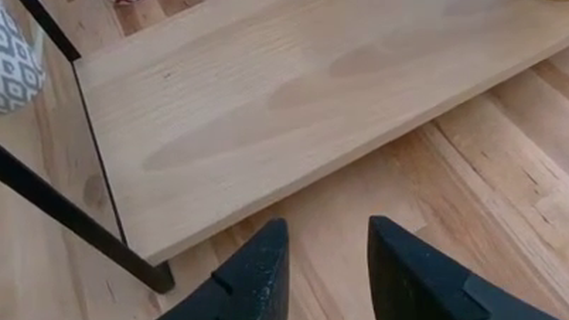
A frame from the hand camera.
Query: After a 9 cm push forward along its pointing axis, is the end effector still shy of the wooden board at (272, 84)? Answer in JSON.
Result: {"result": true}
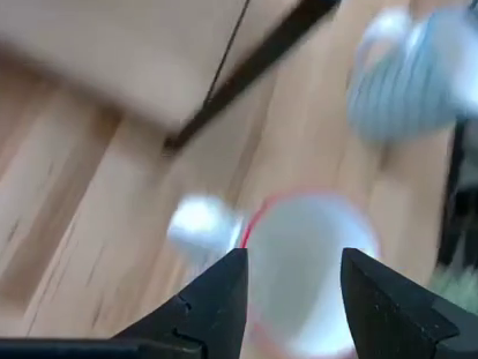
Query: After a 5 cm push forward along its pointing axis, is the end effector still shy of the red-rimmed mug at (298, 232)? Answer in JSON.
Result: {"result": true}
